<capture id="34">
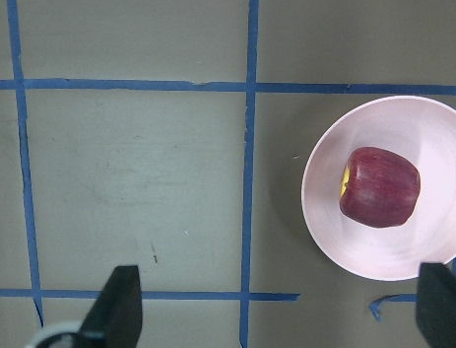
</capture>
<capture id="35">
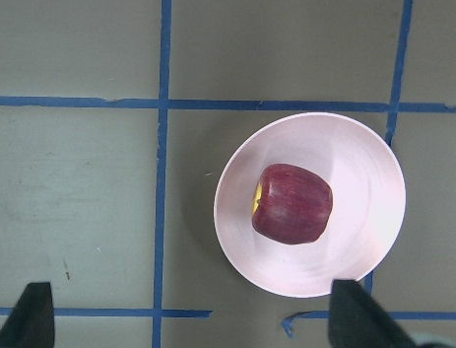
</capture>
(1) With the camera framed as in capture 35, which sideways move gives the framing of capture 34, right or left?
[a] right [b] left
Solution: [b]
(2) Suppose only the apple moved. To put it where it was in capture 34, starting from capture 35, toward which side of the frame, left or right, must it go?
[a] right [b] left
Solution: [a]
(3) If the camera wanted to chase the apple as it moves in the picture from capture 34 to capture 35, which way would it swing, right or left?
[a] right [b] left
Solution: [b]
